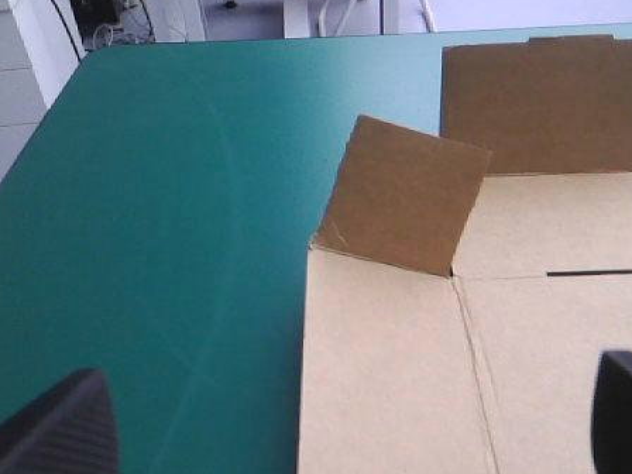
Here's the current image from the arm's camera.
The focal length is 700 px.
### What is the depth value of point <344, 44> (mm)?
approximately 728 millimeters

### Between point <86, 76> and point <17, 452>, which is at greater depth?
point <86, 76>

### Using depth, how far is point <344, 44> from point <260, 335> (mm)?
approximately 399 millimeters

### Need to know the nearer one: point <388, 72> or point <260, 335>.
point <260, 335>

